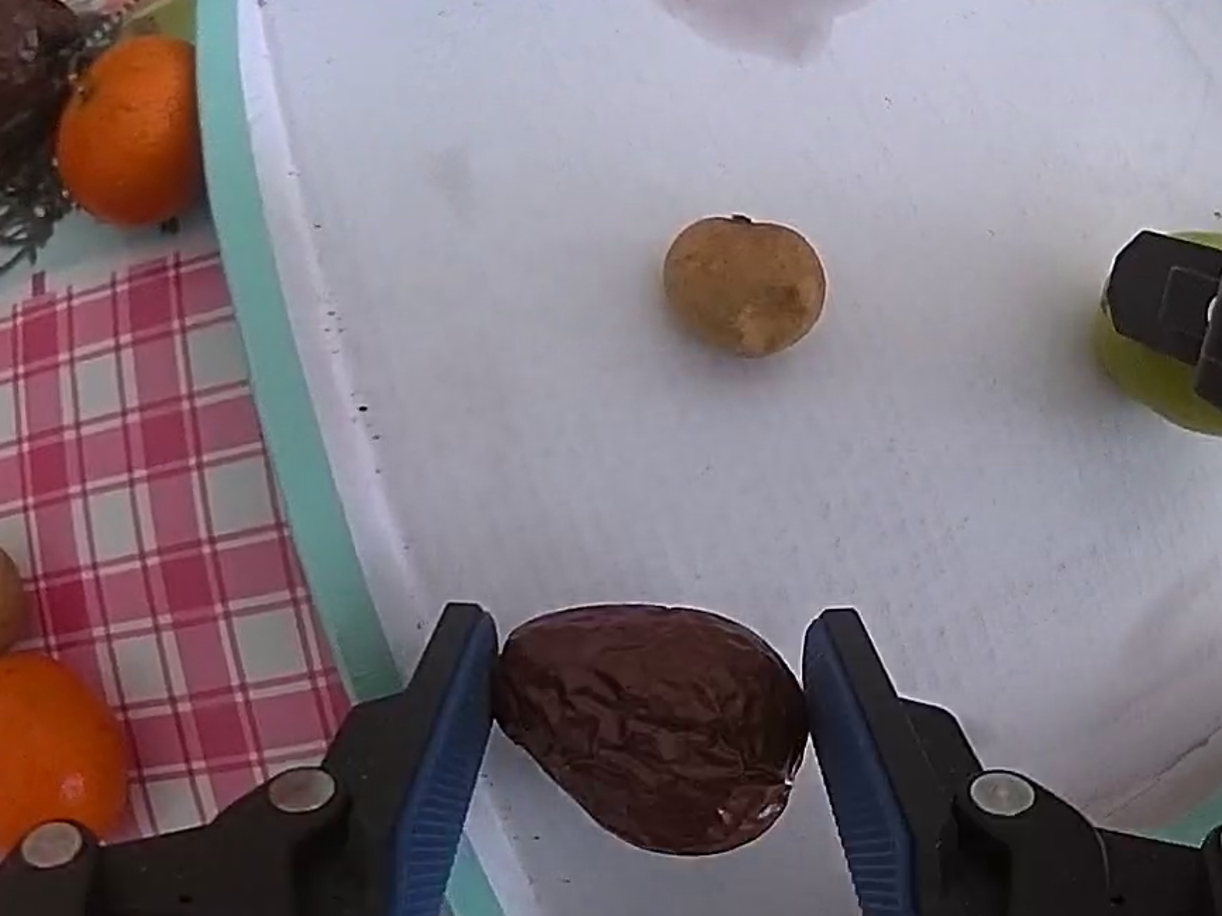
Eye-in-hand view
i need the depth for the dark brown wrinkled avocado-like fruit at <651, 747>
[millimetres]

Roughly 102 millimetres.

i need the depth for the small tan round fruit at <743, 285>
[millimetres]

Roughly 136 millimetres.

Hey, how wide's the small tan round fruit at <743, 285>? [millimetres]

About 28 millimetres, judging by the image.

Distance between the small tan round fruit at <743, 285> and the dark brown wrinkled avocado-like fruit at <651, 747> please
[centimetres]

Somewhere around 7.2 centimetres.

